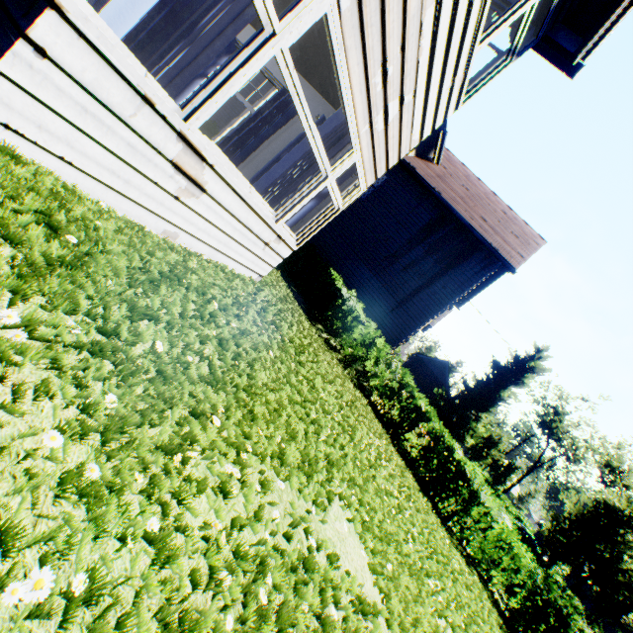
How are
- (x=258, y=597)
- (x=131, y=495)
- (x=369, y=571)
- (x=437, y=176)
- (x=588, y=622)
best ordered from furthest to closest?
(x=588, y=622), (x=437, y=176), (x=369, y=571), (x=258, y=597), (x=131, y=495)

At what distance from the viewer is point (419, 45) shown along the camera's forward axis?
350cm

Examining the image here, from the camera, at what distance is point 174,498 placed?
66.7 inches

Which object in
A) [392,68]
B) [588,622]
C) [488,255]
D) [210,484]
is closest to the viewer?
[210,484]

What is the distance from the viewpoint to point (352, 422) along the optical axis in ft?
19.4

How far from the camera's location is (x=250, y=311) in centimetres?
438

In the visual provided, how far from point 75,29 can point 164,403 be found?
2175 millimetres

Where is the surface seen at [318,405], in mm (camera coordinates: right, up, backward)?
(38, -1377, -4922)

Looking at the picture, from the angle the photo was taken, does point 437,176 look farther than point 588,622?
No

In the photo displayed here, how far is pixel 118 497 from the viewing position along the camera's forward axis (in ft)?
4.61

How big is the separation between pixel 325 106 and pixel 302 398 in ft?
18.1

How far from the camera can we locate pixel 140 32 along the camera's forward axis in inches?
88.6

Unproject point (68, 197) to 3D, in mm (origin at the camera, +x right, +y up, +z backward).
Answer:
(-1848, 889, -2361)

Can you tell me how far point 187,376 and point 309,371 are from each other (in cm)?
300

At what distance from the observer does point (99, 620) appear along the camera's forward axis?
44.9 inches

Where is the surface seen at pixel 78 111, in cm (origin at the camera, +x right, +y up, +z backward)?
(-155, 133, -206)

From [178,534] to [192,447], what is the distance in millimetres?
452

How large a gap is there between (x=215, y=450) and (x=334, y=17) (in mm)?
3500

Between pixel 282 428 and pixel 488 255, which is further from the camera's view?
pixel 488 255

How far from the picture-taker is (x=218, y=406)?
2441 millimetres

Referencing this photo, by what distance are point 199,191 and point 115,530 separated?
2.88 meters

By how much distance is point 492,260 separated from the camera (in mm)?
13055

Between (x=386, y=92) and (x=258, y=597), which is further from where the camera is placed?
(x=386, y=92)
